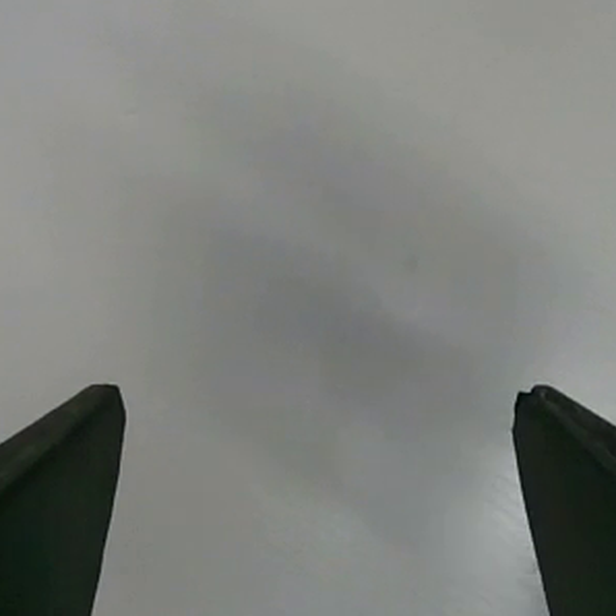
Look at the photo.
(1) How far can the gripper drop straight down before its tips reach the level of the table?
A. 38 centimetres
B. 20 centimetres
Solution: B
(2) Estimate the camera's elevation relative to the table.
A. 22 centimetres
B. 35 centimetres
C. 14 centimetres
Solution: B
